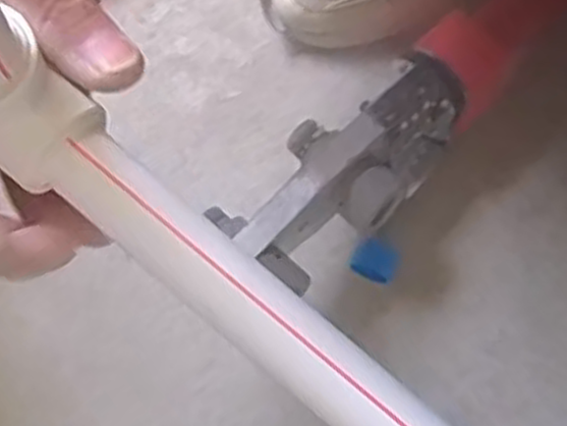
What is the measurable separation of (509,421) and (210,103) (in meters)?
0.299

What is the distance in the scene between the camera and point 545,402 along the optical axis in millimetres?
498

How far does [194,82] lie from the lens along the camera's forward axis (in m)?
0.594

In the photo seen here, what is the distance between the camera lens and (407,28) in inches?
22.42

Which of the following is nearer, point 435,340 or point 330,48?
point 435,340

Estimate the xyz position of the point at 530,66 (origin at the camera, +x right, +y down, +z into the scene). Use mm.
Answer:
(172, -102, 558)

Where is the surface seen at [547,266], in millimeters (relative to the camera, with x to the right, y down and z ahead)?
(174, 35, 527)

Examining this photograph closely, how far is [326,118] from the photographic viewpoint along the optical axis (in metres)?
0.571

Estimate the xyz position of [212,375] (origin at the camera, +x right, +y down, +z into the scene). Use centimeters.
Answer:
(-4.6, 10.5, 52.6)

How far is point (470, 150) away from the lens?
55.4cm

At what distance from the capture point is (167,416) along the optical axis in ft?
1.710

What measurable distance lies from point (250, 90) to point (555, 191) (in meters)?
0.225

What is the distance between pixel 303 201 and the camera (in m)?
0.450

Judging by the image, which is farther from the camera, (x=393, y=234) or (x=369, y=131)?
(x=393, y=234)

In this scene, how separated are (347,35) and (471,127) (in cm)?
10.9

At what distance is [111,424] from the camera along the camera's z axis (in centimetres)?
52.3

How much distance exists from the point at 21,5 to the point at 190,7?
365 millimetres

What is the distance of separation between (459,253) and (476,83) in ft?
0.368

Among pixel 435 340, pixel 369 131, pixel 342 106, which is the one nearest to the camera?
pixel 369 131

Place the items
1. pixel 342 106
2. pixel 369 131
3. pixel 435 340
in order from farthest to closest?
pixel 342 106 > pixel 435 340 > pixel 369 131

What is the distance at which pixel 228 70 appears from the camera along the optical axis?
593 mm

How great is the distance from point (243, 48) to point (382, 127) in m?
0.171

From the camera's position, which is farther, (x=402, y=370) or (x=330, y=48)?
(x=330, y=48)
